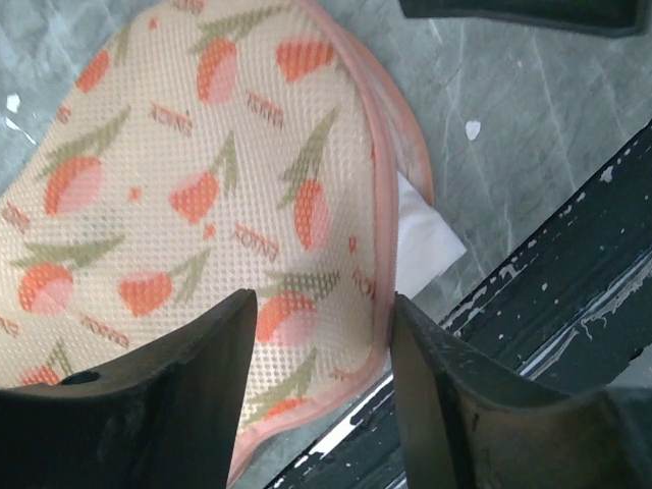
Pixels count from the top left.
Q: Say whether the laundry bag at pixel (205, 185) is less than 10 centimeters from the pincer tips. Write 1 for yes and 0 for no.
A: 1
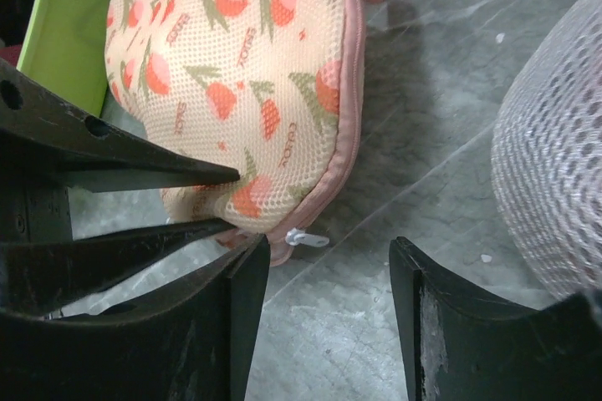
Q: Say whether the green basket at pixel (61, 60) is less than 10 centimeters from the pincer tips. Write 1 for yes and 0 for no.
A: 0
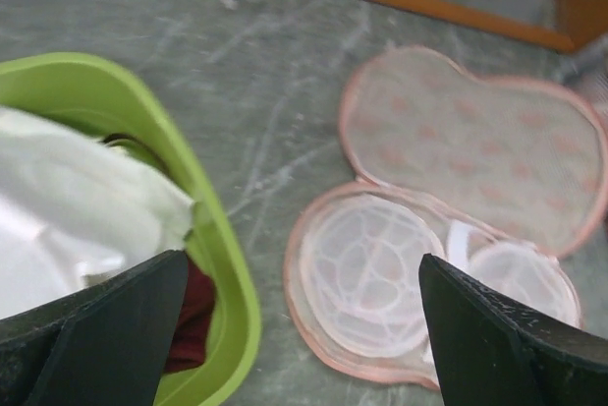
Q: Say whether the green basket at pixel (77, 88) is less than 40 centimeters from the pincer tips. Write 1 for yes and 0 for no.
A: 1
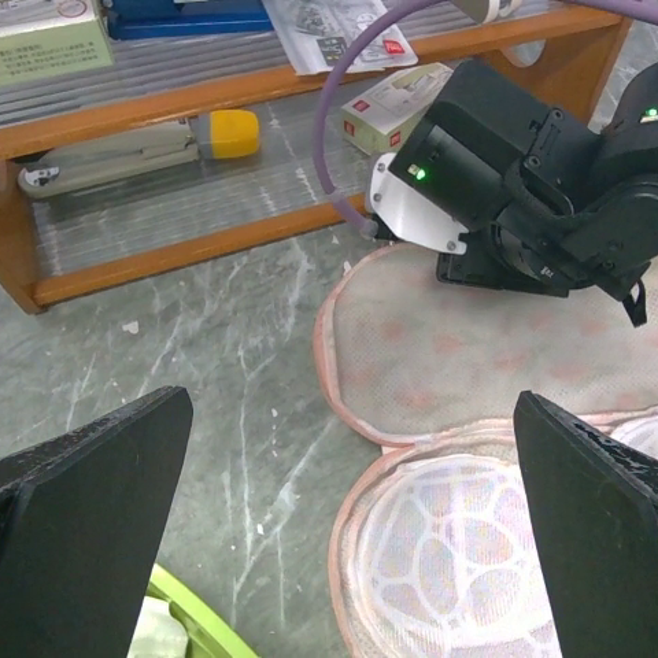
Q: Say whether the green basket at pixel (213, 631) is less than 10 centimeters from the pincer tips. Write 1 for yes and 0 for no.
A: 0
